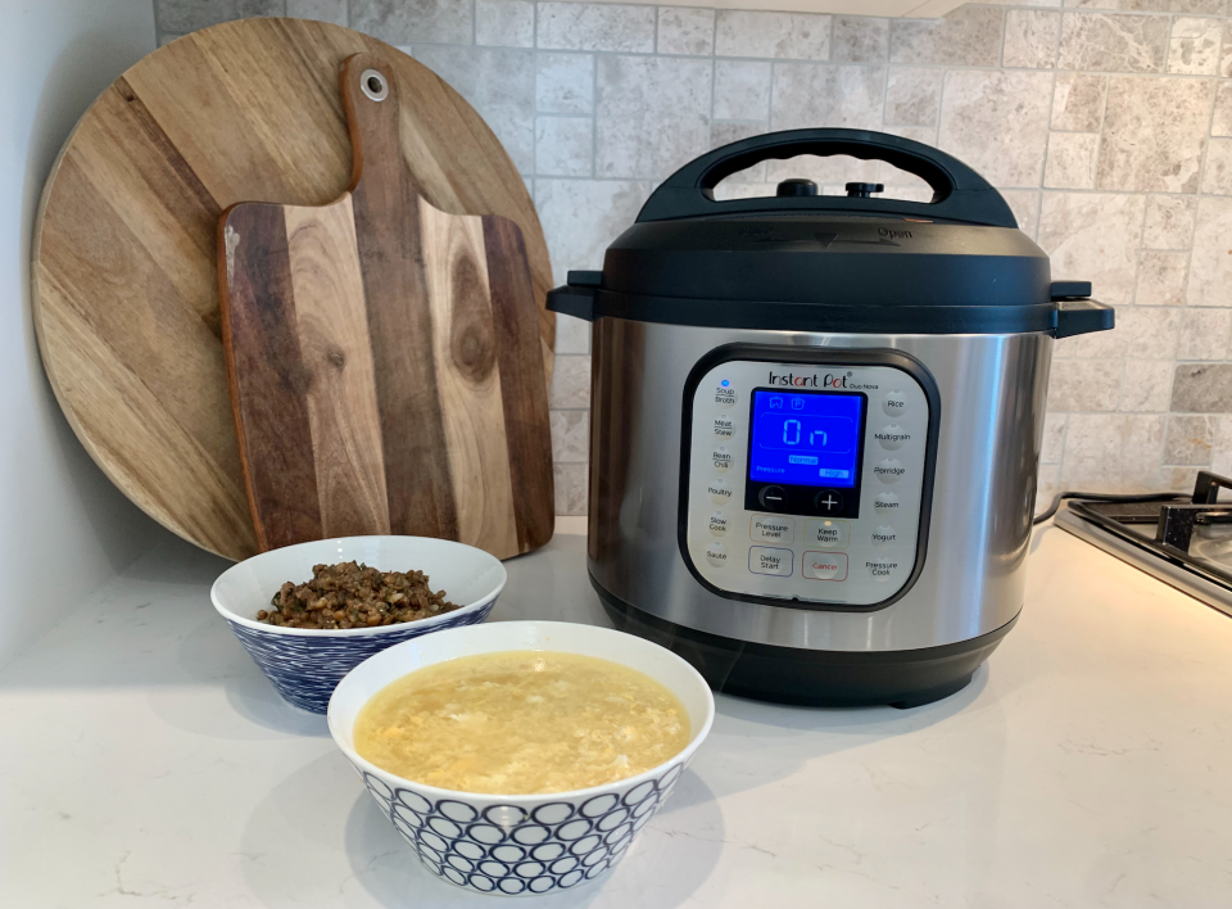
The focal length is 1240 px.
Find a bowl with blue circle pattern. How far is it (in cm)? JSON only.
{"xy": [521, 822], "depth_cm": 51.9}
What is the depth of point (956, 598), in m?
0.686
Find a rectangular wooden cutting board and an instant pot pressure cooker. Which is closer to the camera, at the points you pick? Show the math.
Rectangular wooden cutting board: pixel (384, 358), depth ≈ 88.5 cm
Instant pot pressure cooker: pixel (819, 423), depth ≈ 66.1 cm
Compare the depths: 66.1 < 88.5
Closer to the camera: instant pot pressure cooker
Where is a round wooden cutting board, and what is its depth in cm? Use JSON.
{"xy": [171, 224], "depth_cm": 83.4}
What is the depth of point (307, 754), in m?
0.666
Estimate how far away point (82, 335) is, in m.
0.806
